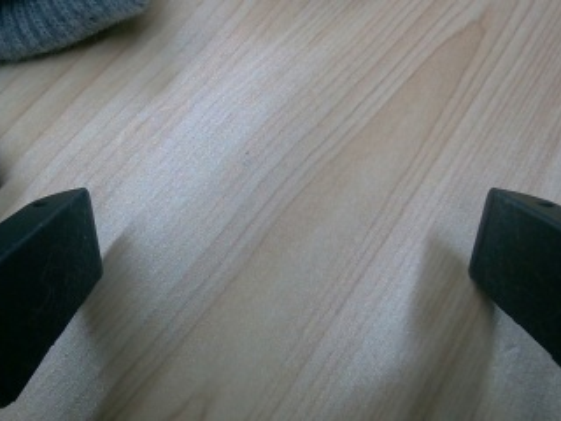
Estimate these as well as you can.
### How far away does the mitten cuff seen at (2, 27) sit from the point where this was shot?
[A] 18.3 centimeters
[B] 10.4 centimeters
[B]

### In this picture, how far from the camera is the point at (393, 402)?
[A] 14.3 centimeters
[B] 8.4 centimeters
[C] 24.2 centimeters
[B]

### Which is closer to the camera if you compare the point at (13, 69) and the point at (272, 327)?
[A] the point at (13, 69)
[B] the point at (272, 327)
[B]

